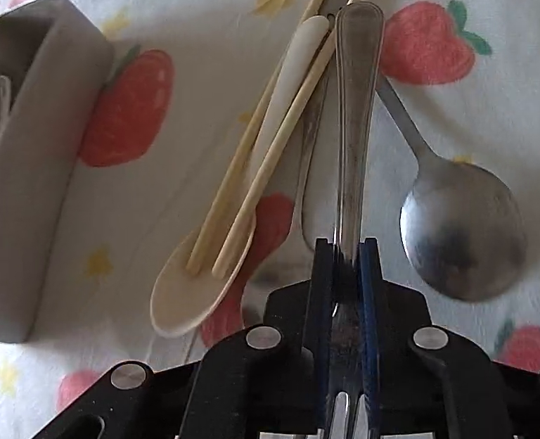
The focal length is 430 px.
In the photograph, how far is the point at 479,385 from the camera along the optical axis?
0.066 metres

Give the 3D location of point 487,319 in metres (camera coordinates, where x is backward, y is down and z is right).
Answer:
(-0.133, 0.037, 0.073)

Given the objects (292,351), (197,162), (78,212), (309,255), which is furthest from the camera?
(78,212)

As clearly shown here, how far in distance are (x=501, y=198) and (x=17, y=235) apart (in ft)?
0.748

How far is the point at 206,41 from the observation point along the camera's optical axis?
0.226 metres

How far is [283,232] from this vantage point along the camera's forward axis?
0.173 metres

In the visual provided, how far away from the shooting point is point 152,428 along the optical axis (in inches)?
2.91

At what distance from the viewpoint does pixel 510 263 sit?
133mm

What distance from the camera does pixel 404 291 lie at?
0.325ft

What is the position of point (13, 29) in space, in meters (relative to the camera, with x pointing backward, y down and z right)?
(-0.265, -0.130, -0.202)

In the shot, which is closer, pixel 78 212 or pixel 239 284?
pixel 239 284

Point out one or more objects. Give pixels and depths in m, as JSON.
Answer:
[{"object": "cream spoon", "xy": [200, 285], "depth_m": 0.173}, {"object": "metal fork", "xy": [351, 123], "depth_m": 0.142}]

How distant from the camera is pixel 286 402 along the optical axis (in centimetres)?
7.3

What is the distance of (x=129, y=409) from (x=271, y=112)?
146mm

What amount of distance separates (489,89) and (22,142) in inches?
8.96

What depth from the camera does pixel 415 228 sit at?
0.477ft

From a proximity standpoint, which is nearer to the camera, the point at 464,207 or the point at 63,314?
the point at 464,207

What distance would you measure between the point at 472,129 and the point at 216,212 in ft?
0.358
